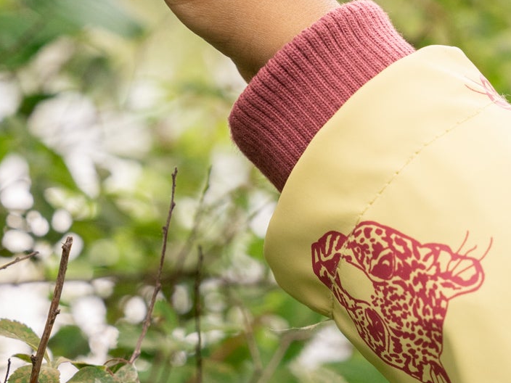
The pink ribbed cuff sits 41.6 cm from the camera.
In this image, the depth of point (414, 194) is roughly 39.2 cm.
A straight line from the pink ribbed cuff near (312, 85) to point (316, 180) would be 3.7 cm long.
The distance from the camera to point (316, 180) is 40.3 cm.
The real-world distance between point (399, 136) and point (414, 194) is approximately 2.1 cm.
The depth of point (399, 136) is 39.9 cm.
